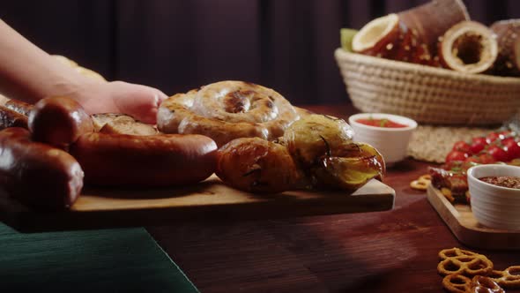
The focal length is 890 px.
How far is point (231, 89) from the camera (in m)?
0.842
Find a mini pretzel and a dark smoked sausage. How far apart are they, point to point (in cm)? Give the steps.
Mini pretzel: pixel (465, 265), depth: about 74.0 cm
Dark smoked sausage: pixel (145, 159), depth: about 69.5 cm
Difference in the image plane: about 27.6 cm
Depth difference = 74.0 - 69.5 = 4.5 cm
Distance = sqrt(difference in the image plane^2 + depth difference^2) = sqrt(27.6^2 + 4.5^2) = 28.0 cm
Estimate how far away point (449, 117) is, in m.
1.261
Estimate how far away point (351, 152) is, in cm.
72.9
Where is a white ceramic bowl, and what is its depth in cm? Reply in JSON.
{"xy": [384, 135], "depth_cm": 103.4}
